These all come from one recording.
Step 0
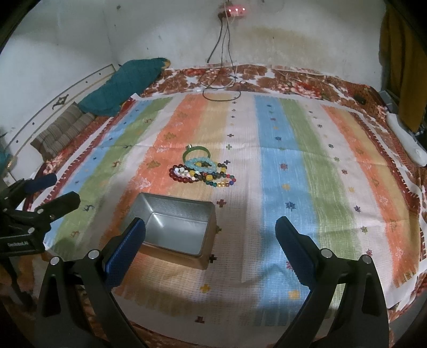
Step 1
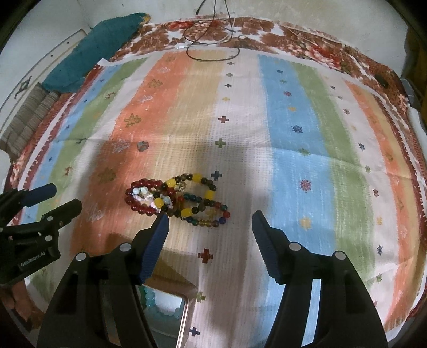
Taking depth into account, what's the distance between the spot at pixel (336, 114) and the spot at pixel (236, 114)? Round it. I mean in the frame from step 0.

0.49 meters

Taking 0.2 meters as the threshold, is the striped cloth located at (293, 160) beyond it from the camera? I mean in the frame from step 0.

yes

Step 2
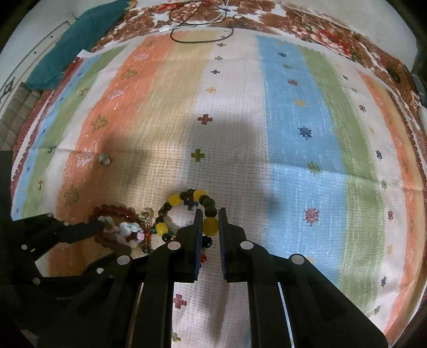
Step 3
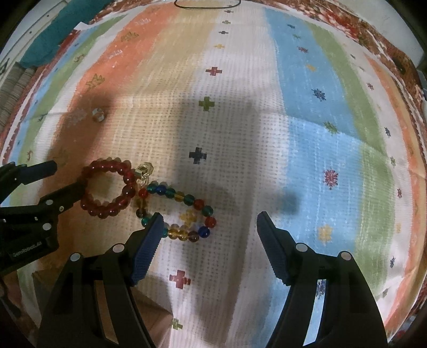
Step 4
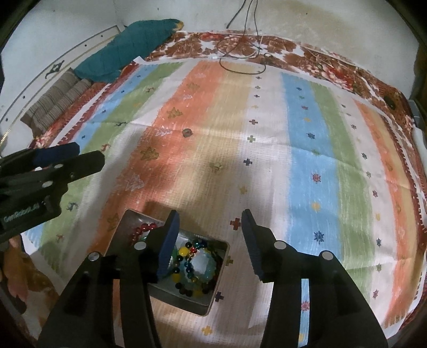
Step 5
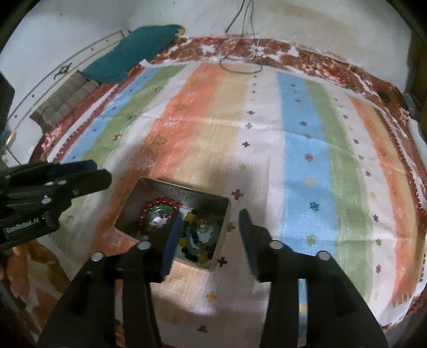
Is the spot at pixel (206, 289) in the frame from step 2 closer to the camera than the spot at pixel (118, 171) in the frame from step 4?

yes

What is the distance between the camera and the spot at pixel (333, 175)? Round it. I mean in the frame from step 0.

0.34 meters

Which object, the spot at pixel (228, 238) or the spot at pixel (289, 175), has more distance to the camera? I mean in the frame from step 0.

the spot at pixel (289, 175)

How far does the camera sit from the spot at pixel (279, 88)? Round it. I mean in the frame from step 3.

0.17 meters

